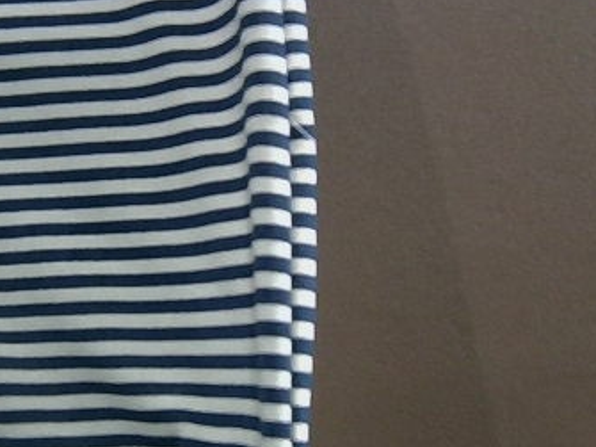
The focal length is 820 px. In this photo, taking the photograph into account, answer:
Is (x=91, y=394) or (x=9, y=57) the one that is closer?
(x=91, y=394)

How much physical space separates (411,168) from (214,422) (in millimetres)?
74

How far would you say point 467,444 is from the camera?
7.43 inches

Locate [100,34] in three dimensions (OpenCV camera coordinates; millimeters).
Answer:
(-49, -47, 203)

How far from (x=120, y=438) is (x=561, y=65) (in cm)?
13.2

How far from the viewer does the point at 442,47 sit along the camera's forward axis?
0.199m

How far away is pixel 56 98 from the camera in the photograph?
200mm

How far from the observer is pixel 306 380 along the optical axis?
0.179m

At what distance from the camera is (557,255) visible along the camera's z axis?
193mm

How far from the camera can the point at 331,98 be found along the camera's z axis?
0.648 feet

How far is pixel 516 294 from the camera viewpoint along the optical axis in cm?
19.2

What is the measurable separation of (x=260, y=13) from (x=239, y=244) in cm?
5.4

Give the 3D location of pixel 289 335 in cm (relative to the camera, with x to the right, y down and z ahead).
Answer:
(-0.2, 2.5, 18.0)

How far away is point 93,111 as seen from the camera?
0.652ft

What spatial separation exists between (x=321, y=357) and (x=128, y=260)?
50 millimetres

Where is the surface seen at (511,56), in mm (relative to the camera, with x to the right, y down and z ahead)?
(49, -38, 199)

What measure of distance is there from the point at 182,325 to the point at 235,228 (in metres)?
0.025

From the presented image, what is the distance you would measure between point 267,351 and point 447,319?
4.3 centimetres

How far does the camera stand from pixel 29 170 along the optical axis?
0.642 ft
